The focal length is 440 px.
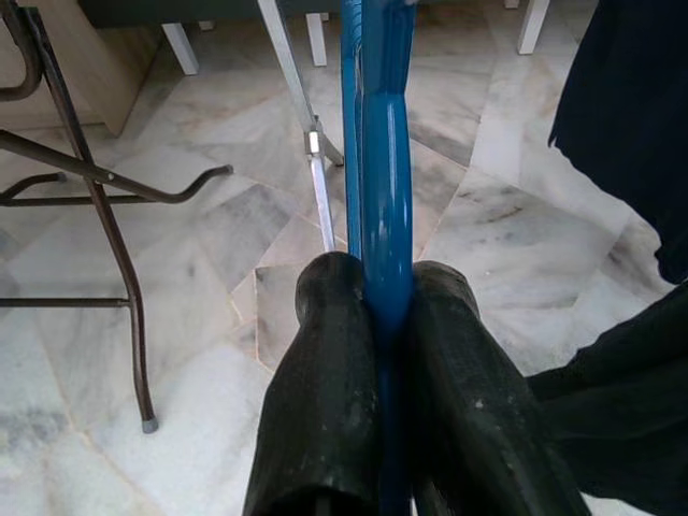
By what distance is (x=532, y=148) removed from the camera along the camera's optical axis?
102.7 centimetres

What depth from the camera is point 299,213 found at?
98.5 cm

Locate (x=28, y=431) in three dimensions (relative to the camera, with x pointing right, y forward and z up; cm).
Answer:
(-57.7, 78.6, -31.4)

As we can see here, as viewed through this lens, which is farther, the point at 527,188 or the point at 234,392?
the point at 527,188

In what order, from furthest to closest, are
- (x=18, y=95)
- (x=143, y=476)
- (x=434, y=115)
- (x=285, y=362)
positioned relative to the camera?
1. (x=434, y=115)
2. (x=143, y=476)
3. (x=18, y=95)
4. (x=285, y=362)

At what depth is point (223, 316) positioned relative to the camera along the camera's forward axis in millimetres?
869

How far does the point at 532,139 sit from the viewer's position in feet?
3.420

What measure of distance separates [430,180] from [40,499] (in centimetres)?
95.4

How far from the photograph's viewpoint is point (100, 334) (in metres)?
0.871

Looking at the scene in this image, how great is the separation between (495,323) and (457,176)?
1.185ft

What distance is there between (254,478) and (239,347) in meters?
0.808

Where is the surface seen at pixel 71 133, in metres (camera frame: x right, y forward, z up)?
(-0.387, 0.608, 0.174)

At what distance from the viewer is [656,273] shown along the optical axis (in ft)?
2.766

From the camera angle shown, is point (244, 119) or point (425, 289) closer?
point (425, 289)

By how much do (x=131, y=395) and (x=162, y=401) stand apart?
6.3 centimetres

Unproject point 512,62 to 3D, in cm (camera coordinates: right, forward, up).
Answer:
(45.3, 119.3, 53.7)

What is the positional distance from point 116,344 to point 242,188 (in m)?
0.433

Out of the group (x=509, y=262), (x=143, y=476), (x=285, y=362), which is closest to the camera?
(x=285, y=362)

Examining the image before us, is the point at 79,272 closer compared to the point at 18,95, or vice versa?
the point at 18,95

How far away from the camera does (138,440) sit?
760 mm

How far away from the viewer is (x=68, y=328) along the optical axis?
88.5cm

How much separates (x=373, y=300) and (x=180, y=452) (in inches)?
31.36

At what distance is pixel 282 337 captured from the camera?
0.836 metres
